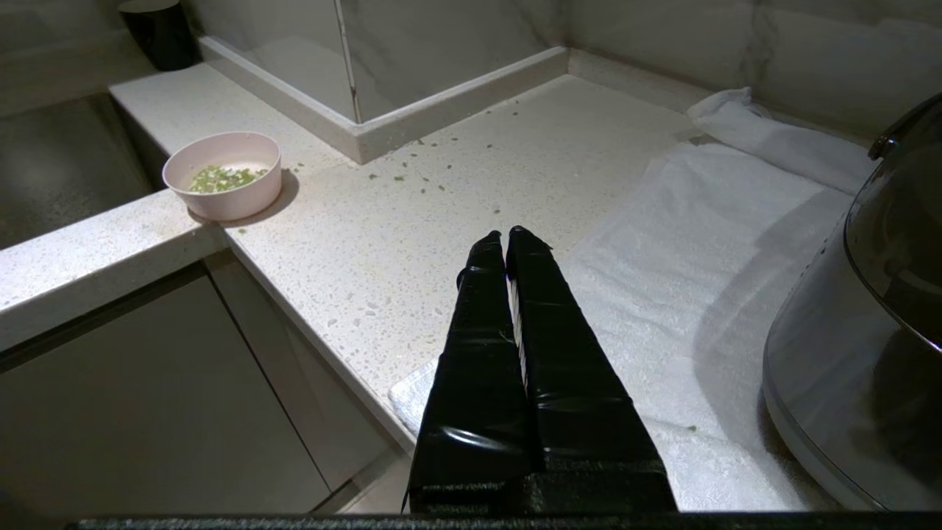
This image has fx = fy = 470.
> Camera-to-bowl range?
Estimated at 552 mm.
> Hey, how wide's the bowl?
Around 120 mm across.
